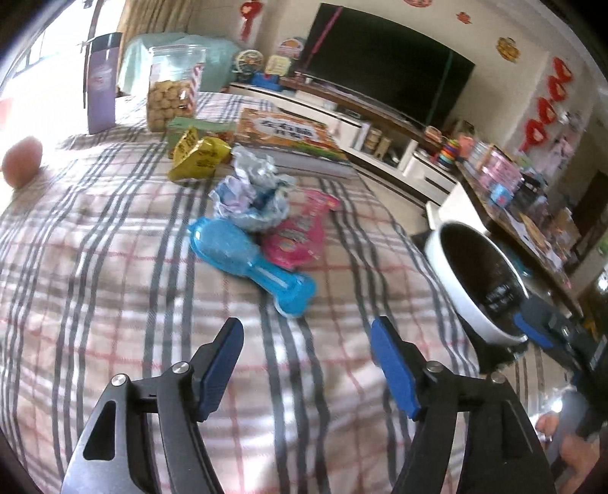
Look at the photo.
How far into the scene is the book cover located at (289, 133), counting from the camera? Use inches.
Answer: roughly 12.4 in
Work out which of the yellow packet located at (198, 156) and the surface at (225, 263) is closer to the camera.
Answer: the surface at (225, 263)
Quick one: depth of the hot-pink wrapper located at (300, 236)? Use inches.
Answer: roughly 7.4 in
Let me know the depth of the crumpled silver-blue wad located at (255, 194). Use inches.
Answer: roughly 6.5 in
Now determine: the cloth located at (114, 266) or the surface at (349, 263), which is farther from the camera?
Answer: the surface at (349, 263)
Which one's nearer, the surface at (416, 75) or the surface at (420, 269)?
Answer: the surface at (420, 269)
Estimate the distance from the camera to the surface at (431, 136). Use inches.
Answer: roughly 50.8 in
